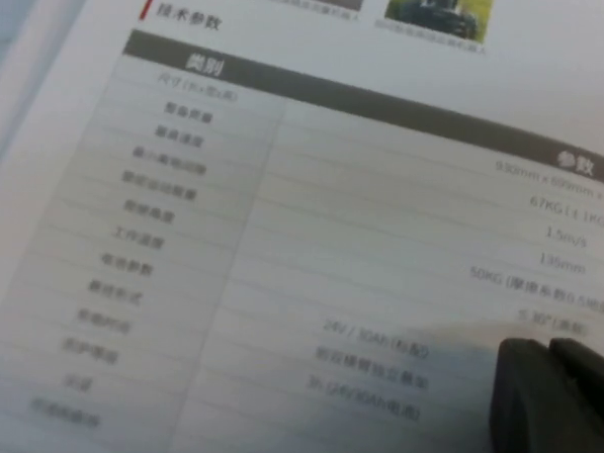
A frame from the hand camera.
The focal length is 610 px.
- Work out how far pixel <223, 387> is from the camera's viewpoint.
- About 0.132 m.
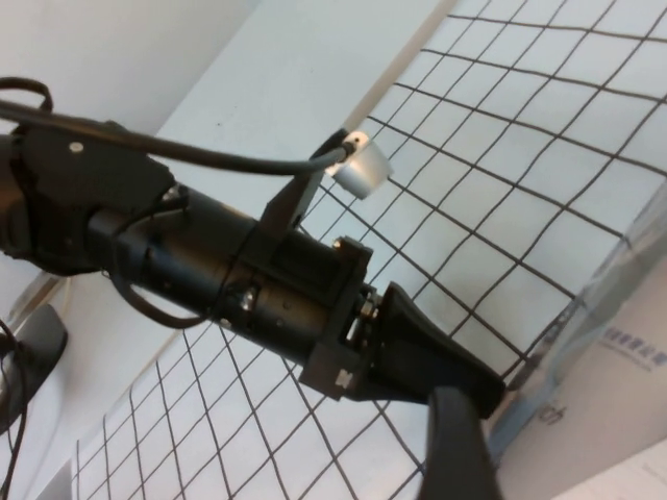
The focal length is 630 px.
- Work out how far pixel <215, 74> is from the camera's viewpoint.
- About 1.079 m.
